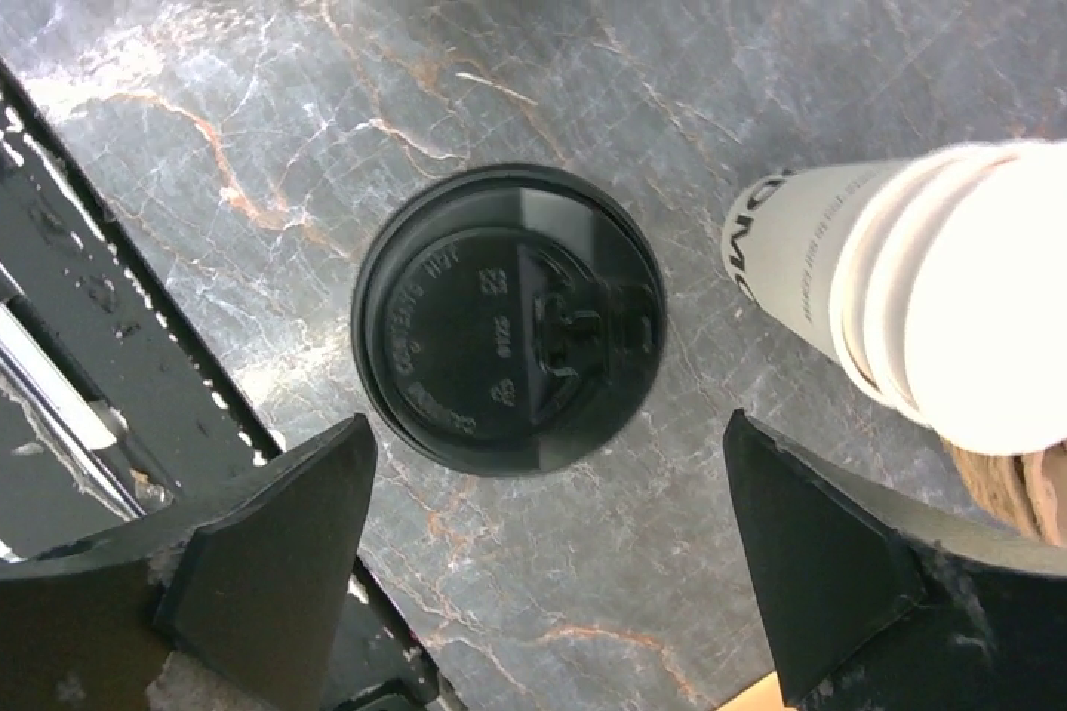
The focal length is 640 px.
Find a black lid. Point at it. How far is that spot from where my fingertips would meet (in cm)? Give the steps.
Where the fingertips would meet: pixel (548, 429), depth ≈ 15.0 cm
Black lid: pixel (509, 295), depth ≈ 17.0 cm
Forward = object depth - fingertip depth = 17.0 - 15.0 = 2.0 cm
Right of the fingertips ≈ -1.1 cm
Down from the fingertips ≈ -3.3 cm
Distance = sqrt(forward^2 + right^2 + down^2) = sqrt(2.0^2 + (-1.1)^2 + (-3.3)^2) = 4.0 cm
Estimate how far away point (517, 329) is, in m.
0.174
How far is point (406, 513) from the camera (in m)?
0.319
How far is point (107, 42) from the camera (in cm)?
23.3
